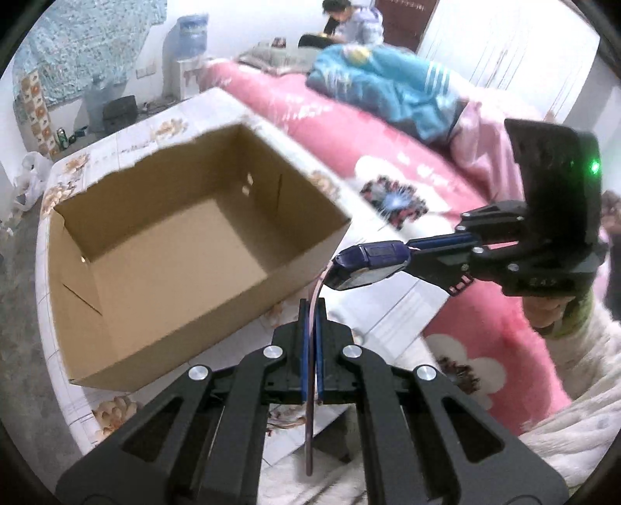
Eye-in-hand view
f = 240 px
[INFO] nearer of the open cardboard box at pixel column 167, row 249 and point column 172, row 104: open cardboard box at pixel column 167, row 249
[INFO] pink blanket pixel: column 349, row 132
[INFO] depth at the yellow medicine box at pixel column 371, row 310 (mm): can't see any yellow medicine box
